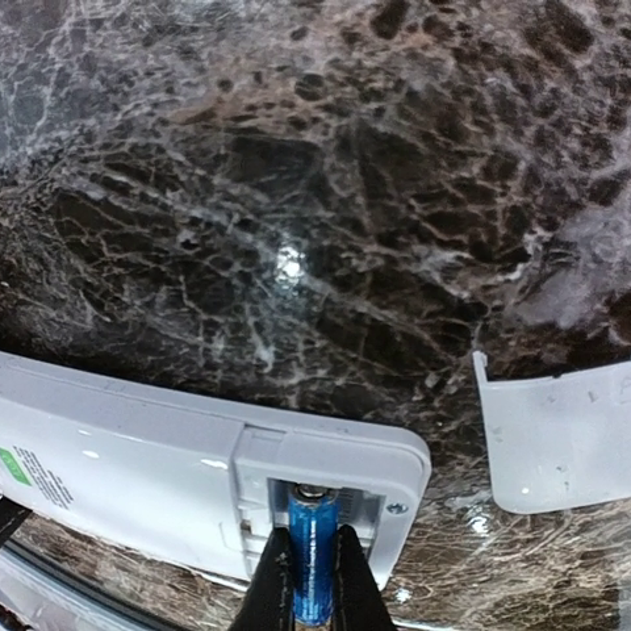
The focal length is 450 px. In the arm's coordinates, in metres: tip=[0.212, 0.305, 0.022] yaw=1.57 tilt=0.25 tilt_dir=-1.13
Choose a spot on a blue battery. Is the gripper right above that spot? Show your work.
Blue battery: at (314, 512)
Going straight down, the gripper lands at: (311, 544)
Gap right in the picture ≈ 0.001 m
Gap up in the picture ≈ 0.020 m
Picture right, in the arm's axes = (cos(yaw), sin(yaw)) = (cos(1.57), sin(1.57)) = (0.001, 1.000)
Picture up, in the arm's axes = (-sin(yaw), cos(yaw)) = (-1.000, 0.001)
Move = gap right · picture right + gap up · picture up = 0.001 · (0.001, 1.000) + 0.020 · (-1.000, 0.001) = (-0.020, 0.001) m
New position = tip + move = (0.212, 0.305) + (-0.020, 0.001) = (0.192, 0.306) m
Distance to move = √((-0.020)² + 0.001²) = 0.02002 m
Lined up (within 0.02 m)? 0.02002 ≥ 0.02, so no
